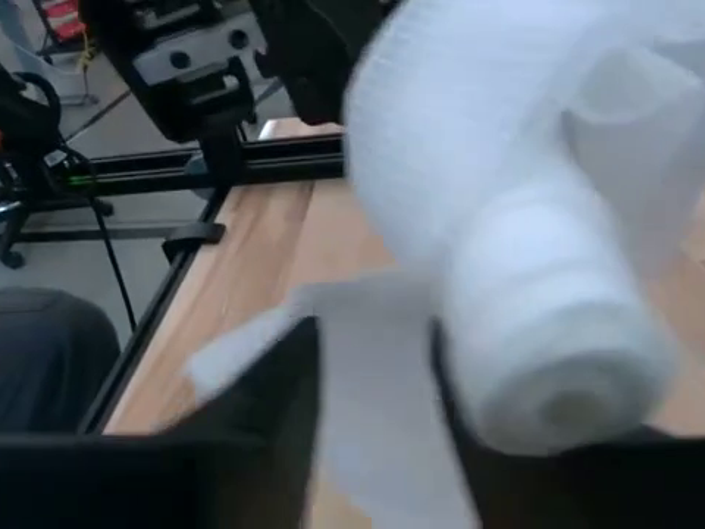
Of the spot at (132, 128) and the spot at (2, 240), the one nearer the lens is the spot at (2, 240).
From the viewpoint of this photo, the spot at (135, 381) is 32cm away.
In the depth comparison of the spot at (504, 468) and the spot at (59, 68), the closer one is the spot at (504, 468).
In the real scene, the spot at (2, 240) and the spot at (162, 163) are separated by 156cm, point to point.
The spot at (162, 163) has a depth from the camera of 57cm.
